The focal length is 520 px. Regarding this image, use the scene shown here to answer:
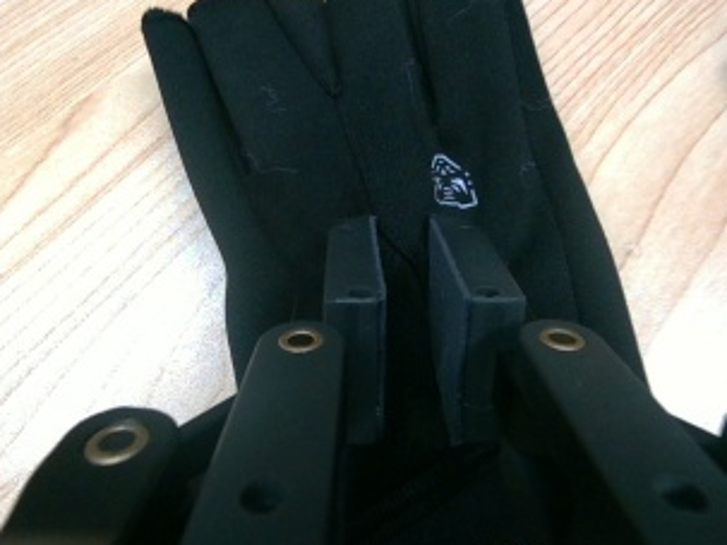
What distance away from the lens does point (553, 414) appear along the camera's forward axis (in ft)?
0.21

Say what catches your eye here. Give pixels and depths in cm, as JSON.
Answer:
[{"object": "black glove", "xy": [387, 140], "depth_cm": 11.4}, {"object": "small white logo", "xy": [457, 181], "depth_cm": 11.1}]

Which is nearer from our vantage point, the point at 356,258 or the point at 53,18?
the point at 356,258

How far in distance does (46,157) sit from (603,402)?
13.3cm

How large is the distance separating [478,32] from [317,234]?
0.198 ft

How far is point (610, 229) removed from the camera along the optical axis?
0.12m

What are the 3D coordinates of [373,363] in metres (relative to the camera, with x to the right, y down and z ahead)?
(0.002, 0.015, 0.085)

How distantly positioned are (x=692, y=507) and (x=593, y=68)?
118mm

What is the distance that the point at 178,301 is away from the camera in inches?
4.59

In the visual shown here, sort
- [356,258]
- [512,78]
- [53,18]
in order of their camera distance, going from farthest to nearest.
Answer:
[53,18]
[512,78]
[356,258]

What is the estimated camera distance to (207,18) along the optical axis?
0.406 feet

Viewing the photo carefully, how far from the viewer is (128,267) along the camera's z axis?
0.391 ft

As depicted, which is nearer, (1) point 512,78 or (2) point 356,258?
(2) point 356,258

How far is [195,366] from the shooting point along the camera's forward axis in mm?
112

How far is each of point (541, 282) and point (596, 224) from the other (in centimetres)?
2.0

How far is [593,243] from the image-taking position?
105 millimetres

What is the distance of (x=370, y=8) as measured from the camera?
0.12 m

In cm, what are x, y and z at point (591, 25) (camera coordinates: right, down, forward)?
(6.2, -6.7, 14.0)
